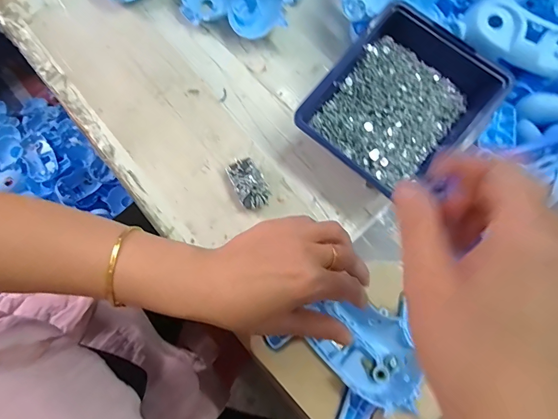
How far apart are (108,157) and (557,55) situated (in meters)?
0.475

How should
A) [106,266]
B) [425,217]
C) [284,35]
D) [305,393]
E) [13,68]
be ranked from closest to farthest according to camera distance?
1. [425,217]
2. [106,266]
3. [305,393]
4. [284,35]
5. [13,68]

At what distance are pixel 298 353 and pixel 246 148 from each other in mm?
209

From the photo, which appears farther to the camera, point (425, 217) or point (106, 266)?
point (106, 266)

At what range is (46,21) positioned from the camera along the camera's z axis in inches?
15.89

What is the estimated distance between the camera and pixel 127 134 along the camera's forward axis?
0.386 meters

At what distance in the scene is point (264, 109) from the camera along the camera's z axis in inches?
16.36

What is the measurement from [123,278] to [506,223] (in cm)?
22.6

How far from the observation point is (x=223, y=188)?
38.9 cm

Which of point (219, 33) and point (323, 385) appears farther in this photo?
point (219, 33)

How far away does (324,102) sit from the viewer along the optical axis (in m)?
0.386

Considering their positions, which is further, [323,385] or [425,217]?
[323,385]

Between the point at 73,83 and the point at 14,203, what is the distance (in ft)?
0.626

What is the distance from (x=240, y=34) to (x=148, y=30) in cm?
11.3

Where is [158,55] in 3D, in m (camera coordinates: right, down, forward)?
(-0.142, -0.181, 0.404)

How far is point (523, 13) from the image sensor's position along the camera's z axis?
382 millimetres

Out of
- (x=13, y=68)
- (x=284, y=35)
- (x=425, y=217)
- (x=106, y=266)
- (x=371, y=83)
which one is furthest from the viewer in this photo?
(x=13, y=68)

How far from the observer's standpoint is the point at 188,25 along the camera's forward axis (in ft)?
1.357

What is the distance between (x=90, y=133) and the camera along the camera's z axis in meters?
0.382

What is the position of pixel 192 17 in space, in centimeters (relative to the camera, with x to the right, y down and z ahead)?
(-10.2, -22.8, 40.9)

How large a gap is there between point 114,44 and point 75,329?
321 mm

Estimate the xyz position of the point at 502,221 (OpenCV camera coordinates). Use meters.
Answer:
(0.094, 0.004, 0.170)

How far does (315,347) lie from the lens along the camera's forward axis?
338mm
